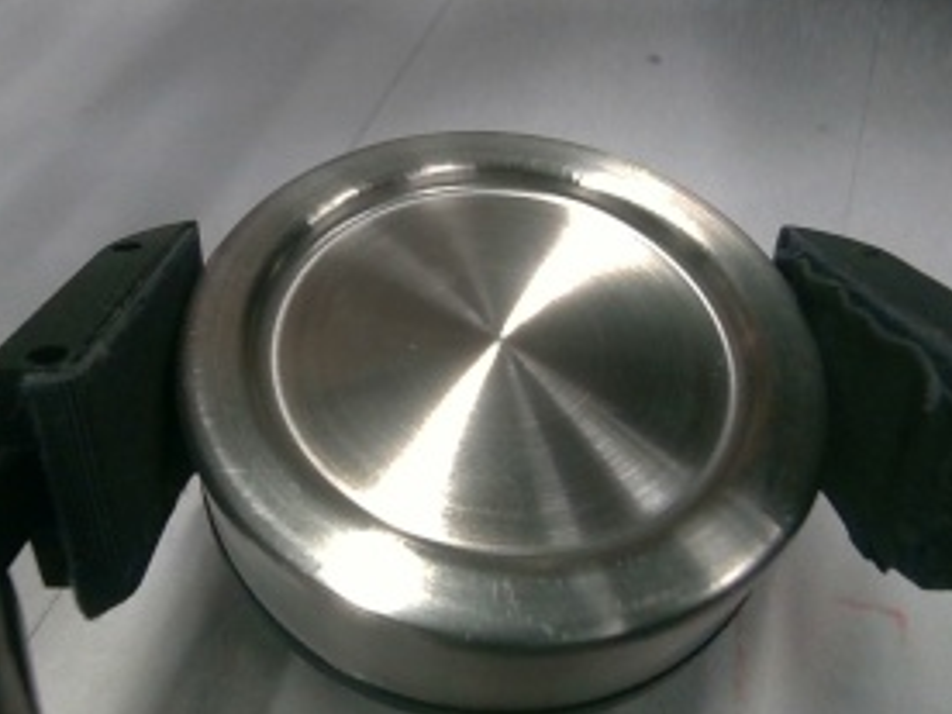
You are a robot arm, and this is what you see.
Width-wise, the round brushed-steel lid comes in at 70 mm.
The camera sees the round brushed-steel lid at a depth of 83 mm.
